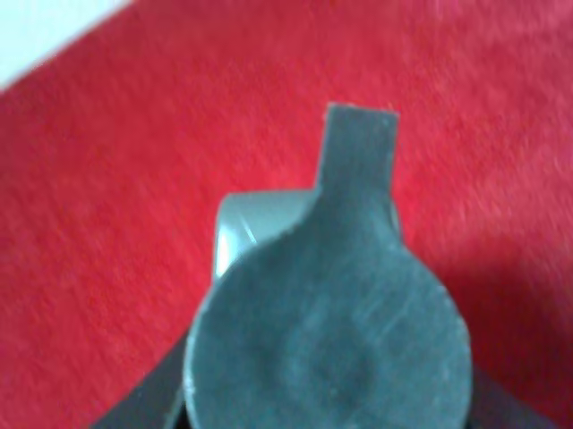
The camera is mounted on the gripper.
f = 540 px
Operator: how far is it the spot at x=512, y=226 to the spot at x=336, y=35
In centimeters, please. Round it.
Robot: 13 cm
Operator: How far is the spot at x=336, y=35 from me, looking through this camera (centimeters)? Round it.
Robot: 29 cm
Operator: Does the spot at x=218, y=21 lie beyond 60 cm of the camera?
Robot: nope
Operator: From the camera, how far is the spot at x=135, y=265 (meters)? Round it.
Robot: 0.28 m
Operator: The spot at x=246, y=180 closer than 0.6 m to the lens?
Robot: yep
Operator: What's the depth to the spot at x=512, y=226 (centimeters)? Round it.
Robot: 25 cm
